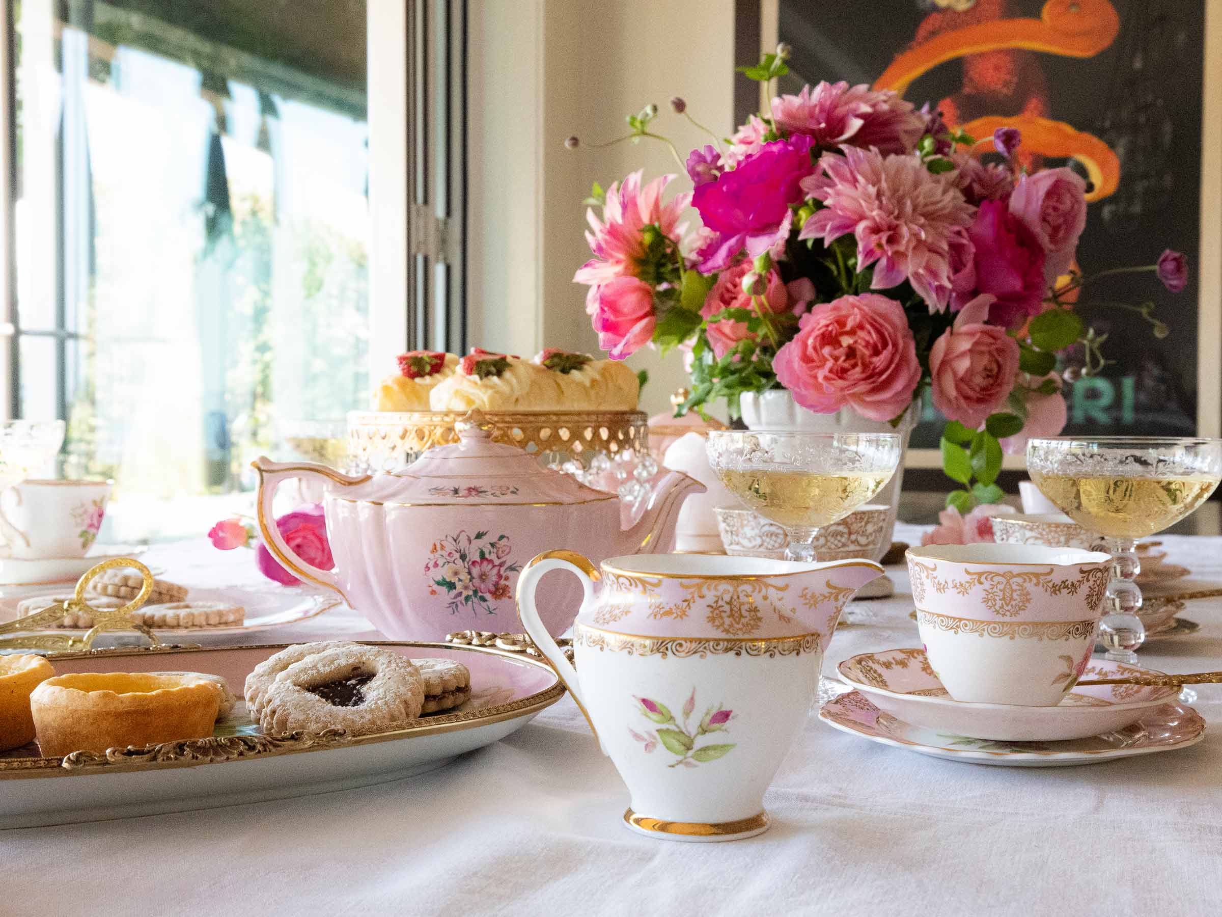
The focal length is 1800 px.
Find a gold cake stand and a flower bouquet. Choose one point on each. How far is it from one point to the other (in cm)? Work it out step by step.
Gold cake stand: at (507, 426), depth ~ 108.7 cm
Flower bouquet: at (859, 270), depth ~ 111.7 cm
Gap in the image plane ~ 23.7 cm
Depth gap = 111.7 - 108.7 = 3.0 cm
Total distance = sqrt(gap in the image plane**2 + depth gap**2) = sqrt(23.7**2 + 3.0**2) = 23.9 cm
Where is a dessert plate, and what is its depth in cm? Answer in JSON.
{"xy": [1017, 753], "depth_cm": 76.7}
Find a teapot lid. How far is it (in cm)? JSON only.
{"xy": [480, 474], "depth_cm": 100.1}
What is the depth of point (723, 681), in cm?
70.0
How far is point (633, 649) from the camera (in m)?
0.705
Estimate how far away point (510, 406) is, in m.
1.120
